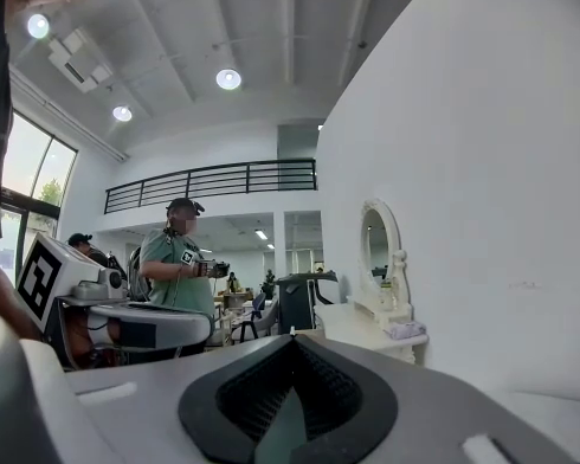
Which one is farther, camera-wise: the surface at (178, 182) or the surface at (393, 171)? Use a full sentence. For the surface at (178, 182) versus the surface at (393, 171), the deeper object is the surface at (178, 182).
Report the point-to-point distance between the surface at (192, 169) and the surface at (191, 122). Use a full sentence. The vector from the surface at (192, 169) to the surface at (191, 122) has a length of 5.6 feet.
how far the surface at (236, 105) from the surface at (393, 171)
Use a full sentence. A straight line from the surface at (236, 105) to the surface at (393, 171) would be 17.3 feet long.
Report the point-to-point distance between the surface at (168, 198) and the surface at (178, 182). Use a full sentence. The surface at (178, 182) lies at a distance from the surface at (168, 198) of about 1.5 feet.
Depth of the surface at (236, 105) from the viewer? Use a full sentence. The distance between the camera and the surface at (236, 105) comes out to 15.0 feet.
